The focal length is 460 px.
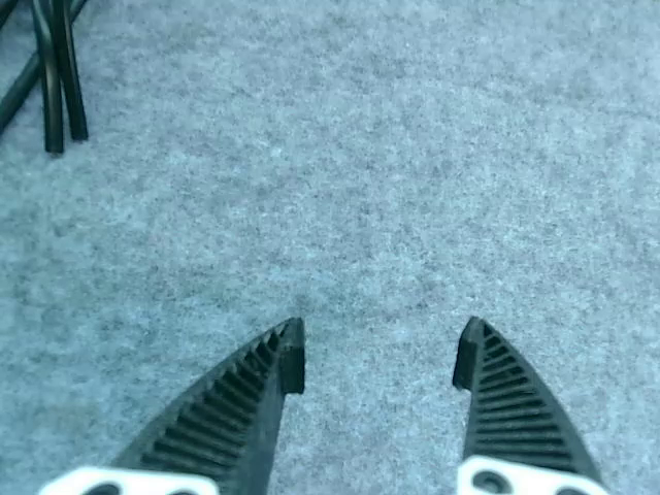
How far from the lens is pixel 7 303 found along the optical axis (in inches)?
5.37

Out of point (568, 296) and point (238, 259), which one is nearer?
point (238, 259)

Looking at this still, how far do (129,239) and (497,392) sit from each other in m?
0.117

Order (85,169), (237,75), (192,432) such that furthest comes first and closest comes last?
(237,75) > (85,169) > (192,432)

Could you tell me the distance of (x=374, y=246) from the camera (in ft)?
0.538

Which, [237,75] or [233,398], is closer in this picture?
[233,398]

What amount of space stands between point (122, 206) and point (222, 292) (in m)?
0.042

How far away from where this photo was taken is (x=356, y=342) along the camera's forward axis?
15.4 centimetres

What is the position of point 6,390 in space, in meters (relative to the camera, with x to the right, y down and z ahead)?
(-0.094, 0.040, 0.130)

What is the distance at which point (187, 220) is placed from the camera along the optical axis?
0.502ft

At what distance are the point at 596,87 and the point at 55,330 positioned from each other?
228mm

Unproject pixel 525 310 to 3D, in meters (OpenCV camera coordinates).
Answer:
(0.067, 0.023, 0.170)

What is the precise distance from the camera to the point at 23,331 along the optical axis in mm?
135

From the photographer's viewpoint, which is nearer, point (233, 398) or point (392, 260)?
point (233, 398)

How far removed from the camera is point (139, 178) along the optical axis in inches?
6.05

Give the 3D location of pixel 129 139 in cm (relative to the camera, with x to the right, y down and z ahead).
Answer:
(-7.1, -3.6, 15.7)

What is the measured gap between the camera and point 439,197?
175mm

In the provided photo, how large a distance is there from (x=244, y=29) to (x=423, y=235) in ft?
0.338

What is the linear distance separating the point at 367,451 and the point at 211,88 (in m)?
0.135

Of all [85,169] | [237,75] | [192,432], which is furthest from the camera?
[237,75]

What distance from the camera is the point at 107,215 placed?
14.9 cm

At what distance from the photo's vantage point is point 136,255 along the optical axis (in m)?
0.147

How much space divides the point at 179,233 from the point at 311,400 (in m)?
0.068
